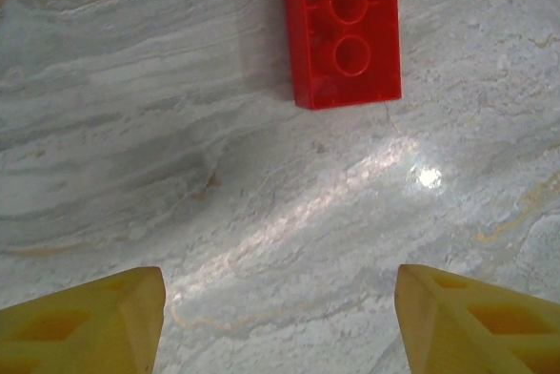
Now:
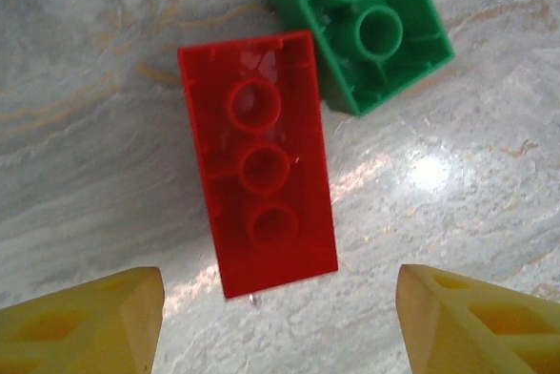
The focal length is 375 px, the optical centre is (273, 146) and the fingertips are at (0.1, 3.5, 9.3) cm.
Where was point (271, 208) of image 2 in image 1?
[351, 37]
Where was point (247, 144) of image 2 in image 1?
out of view
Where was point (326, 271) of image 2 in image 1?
[391, 98]
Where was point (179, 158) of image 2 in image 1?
[267, 11]
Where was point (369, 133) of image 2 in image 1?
[420, 9]
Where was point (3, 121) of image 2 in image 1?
out of view
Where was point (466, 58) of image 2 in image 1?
out of view
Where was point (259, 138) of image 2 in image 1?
out of view
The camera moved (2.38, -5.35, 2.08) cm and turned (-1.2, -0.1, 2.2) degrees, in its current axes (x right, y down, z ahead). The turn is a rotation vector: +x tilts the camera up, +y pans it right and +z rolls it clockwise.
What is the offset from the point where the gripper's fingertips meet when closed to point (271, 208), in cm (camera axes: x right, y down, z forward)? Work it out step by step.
Same point in image 1: (351, 37)
Lens distortion: small
With the camera's turn undone = (351, 37) rotated by (1.2, 0.1, -2.2) degrees = (348, 25)
Disparity in y = 25 - 208 = -183 px
Pixels from centre = 25 - 146 = -121 px
Depth = (focal length * move down - pixels from centre * move ahead) / disparity = (375 * (-5.35) - (-121) * 2.08) / (-183) = (-2006.25 - (-251.68)) / (-183) = -1754.57 / (-183) = 9.6 cm
Right of the camera = (x - centre x) * depth / focal length = (271 - 273) * 9.6 / 375 = -0.1 cm
Down from the camera = (y - centre y) * depth / focal length = (208 - 146) * 9.6 / 375 = 1.6 cm
From the fingertips = (right, down, depth) - fingertips = (-0.1, 1.6, 9.6) - (0.1, 3.5, 9.3) = (-0.2, -1.9, 0.3) cm
Between the fingers? maybe
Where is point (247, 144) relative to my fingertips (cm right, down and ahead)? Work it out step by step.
Same point in image 1: out of view, so can't triangulate
Depth ≈ 9.3 cm
Right of the camera = (x - centre x) * depth / focal length = (247 - 273) * 9.3 / 375 = -0.6 cm
Down from the camera = (y - centre y) * depth / focal length = (144 - 146) * 9.3 / 375 = 0.0 cm
From the fingertips = (right, down, depth) - fingertips = (-0.6, 0.0, 9.3) - (0.1, 3.5, 9.3) = (-0.7, -3.5, 0.0) cm
Between the fingers? no
